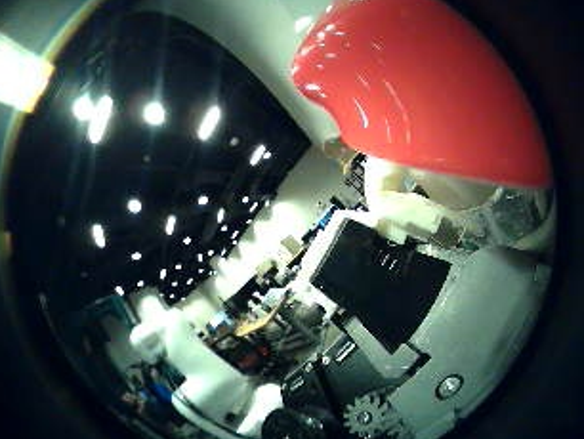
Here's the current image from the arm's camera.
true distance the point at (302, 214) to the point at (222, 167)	12 ft
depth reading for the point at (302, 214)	20 ft
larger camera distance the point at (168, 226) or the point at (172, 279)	the point at (172, 279)
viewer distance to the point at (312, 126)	11 ft
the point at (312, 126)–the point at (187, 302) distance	30 ft
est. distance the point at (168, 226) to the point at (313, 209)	16 ft
